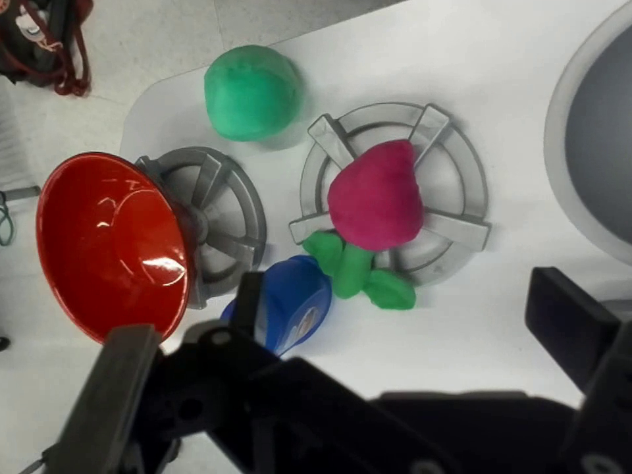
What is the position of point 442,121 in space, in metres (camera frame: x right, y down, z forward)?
(0.085, -0.078, 0.327)

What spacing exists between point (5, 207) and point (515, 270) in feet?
4.257

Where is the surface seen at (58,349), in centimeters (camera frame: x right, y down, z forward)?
(-72.0, 31.5, 134.7)

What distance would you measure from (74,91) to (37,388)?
90.9 cm

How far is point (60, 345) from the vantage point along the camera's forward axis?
134.0 cm

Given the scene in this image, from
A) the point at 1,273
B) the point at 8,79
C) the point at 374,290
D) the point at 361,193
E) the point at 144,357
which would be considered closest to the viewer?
the point at 144,357

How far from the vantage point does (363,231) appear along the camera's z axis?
0.306 meters

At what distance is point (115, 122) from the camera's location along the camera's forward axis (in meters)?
1.044

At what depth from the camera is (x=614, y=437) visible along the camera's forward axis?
0.074 meters

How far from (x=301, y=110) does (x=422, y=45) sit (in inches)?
4.00

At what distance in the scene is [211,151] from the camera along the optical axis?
1.340 feet

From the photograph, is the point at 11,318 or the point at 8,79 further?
the point at 11,318

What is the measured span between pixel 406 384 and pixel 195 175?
0.254m

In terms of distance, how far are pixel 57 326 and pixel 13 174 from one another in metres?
0.422

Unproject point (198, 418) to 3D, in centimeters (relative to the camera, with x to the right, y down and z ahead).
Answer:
(-2.8, 4.3, 11.5)

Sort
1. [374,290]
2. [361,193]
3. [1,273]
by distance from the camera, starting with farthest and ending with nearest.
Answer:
[1,273] > [374,290] > [361,193]

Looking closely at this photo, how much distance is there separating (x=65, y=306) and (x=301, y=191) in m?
0.219

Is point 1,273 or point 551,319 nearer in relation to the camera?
point 551,319

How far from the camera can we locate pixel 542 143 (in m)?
0.322

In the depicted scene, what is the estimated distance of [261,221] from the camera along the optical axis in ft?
1.326

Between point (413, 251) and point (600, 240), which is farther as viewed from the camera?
point (413, 251)

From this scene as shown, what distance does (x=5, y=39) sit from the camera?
3.258 ft

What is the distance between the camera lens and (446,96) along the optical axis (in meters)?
0.340
